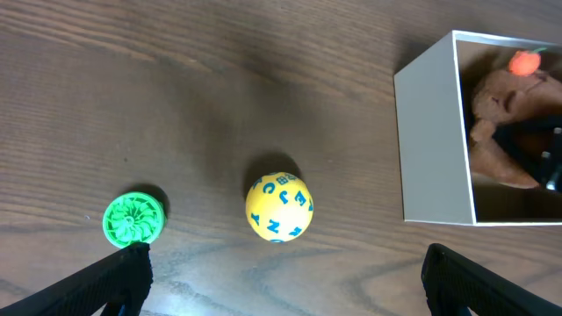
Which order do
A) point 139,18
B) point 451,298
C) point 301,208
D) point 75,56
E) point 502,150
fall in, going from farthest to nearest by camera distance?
point 139,18, point 75,56, point 502,150, point 301,208, point 451,298

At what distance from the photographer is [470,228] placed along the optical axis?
0.356 meters

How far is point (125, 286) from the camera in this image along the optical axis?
8.2 centimetres

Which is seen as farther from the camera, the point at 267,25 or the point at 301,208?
the point at 267,25

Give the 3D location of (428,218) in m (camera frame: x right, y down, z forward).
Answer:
(0.152, 0.062, 0.297)

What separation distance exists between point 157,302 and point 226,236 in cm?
8.9

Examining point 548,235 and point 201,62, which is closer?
point 201,62

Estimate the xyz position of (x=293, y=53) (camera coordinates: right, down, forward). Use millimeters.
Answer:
(13, -127, 347)

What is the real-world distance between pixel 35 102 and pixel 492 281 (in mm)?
377

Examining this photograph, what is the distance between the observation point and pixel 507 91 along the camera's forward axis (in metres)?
0.272

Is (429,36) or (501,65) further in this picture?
(429,36)

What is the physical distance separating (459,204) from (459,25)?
0.296 meters

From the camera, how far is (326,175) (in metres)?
0.330

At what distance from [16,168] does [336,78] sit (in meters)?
0.349

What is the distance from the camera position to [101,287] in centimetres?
7.2

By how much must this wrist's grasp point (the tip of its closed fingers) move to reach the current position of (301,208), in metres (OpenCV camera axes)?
(0.018, 0.011, 0.161)

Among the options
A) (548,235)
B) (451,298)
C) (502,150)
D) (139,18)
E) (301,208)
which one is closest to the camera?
(451,298)

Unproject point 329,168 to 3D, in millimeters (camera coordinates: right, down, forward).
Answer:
(54, 12, 332)

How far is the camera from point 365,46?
370mm

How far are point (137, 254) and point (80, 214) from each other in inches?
9.46

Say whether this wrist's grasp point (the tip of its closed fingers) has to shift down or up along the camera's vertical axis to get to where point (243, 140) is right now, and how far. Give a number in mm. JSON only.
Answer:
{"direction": "up", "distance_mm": 54}

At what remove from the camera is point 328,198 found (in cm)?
32.6

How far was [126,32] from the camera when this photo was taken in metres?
0.312

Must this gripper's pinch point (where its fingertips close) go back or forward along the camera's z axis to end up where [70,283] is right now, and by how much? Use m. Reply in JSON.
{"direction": "back", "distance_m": 0.029}

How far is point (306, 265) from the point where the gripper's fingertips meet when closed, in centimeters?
23.0

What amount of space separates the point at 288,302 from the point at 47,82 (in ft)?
1.103

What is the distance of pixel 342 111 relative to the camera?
0.347m
